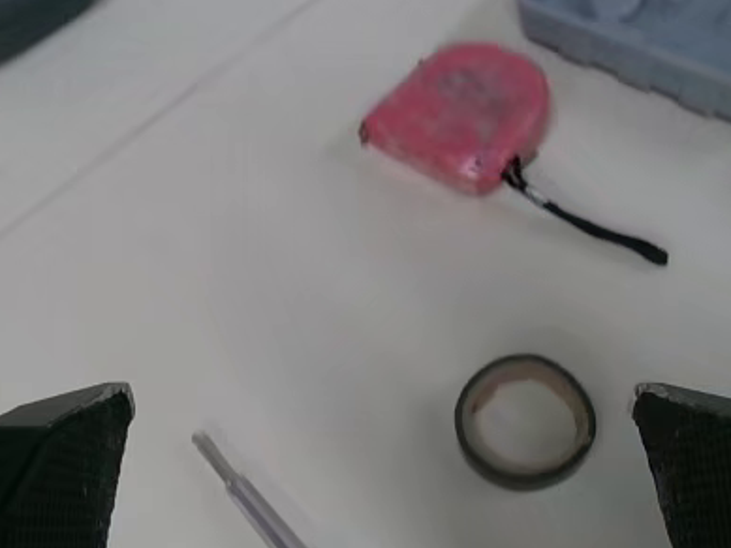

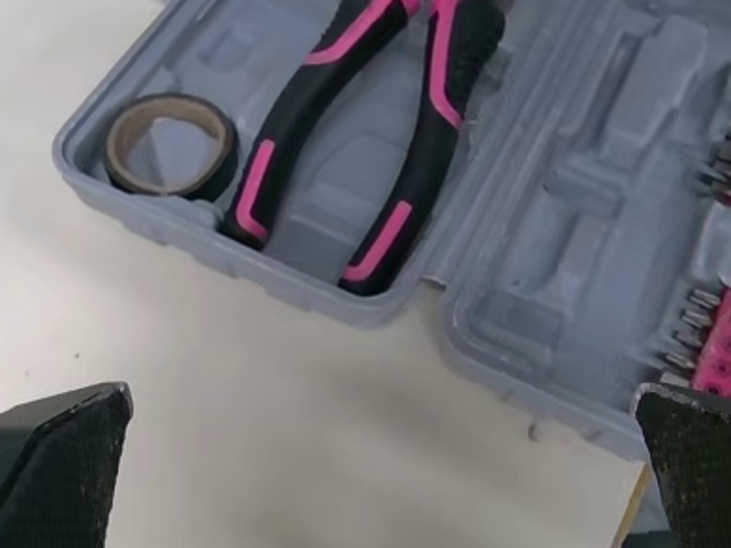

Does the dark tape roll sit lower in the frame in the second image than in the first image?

no

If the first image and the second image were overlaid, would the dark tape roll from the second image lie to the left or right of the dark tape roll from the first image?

left

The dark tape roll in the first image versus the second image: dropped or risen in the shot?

dropped

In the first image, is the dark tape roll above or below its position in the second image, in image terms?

below

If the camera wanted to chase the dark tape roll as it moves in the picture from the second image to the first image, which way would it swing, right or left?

right

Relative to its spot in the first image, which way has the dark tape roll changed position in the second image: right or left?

left

